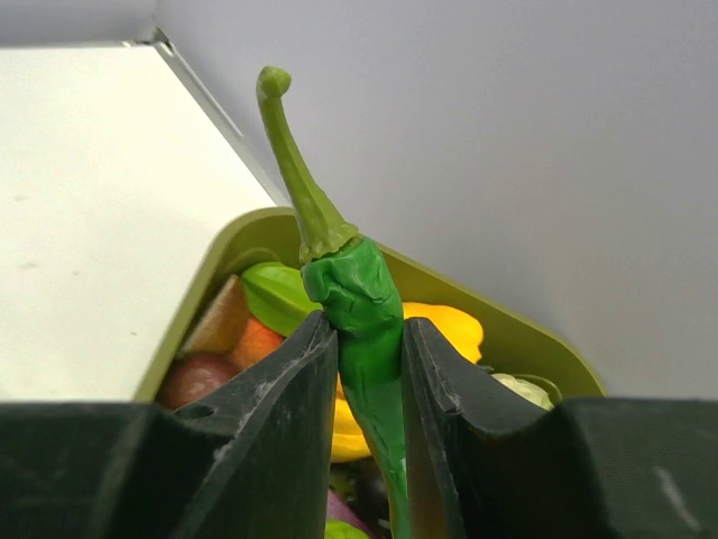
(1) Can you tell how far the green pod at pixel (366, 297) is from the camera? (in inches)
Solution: 4.8 inches
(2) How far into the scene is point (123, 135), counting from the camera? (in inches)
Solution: 21.5 inches
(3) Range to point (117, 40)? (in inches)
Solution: 25.9 inches
